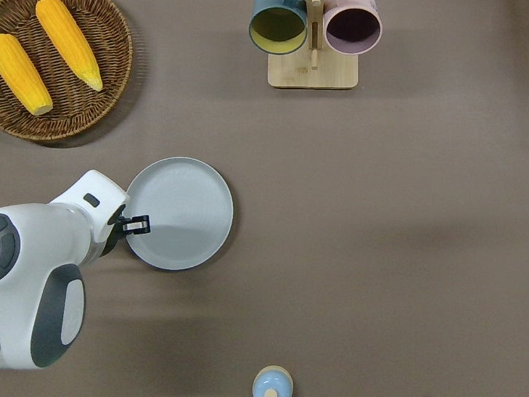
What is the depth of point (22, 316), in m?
0.510
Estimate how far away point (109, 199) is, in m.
0.645
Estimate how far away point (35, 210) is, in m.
0.545
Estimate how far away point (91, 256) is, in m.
0.637
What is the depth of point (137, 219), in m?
0.763
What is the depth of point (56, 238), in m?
0.548
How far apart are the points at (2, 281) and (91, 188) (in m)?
0.174
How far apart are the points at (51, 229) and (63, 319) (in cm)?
9.7
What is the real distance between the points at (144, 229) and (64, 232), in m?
0.195
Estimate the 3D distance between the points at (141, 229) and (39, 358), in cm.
25.0
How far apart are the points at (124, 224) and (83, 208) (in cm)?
11.1
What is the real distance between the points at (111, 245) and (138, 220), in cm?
6.9
